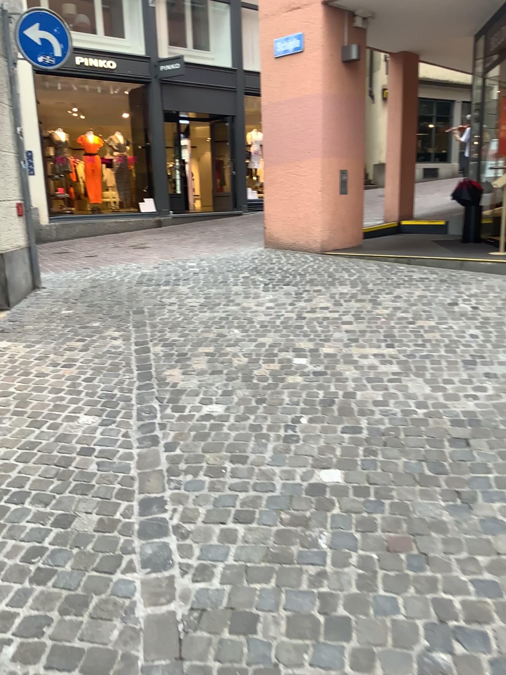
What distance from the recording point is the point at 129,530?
2.22 meters

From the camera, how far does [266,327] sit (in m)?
4.47

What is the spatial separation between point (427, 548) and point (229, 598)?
2.40 feet

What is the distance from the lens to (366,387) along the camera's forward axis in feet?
11.0

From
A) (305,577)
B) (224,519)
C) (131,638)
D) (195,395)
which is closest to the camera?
(131,638)

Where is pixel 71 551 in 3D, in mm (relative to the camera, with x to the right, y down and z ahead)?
(-678, 829, 2102)

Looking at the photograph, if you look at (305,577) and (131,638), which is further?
(305,577)

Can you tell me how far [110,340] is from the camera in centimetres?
432

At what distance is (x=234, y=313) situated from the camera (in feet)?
15.9

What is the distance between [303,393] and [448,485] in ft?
3.68

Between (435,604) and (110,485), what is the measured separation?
1422 mm

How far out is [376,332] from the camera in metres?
4.22

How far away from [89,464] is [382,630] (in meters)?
1.54

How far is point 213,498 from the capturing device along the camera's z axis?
240 cm

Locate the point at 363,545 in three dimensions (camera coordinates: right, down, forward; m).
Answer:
(0.41, 0.79, 2.06)

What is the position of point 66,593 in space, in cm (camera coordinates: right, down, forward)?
(-63, 89, 190)

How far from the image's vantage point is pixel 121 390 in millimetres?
3467

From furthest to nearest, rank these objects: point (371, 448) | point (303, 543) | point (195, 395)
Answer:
1. point (195, 395)
2. point (371, 448)
3. point (303, 543)

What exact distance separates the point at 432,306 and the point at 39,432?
3.30m

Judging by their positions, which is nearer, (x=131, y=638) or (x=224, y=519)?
(x=131, y=638)

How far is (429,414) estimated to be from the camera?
118 inches

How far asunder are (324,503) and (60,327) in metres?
3.06
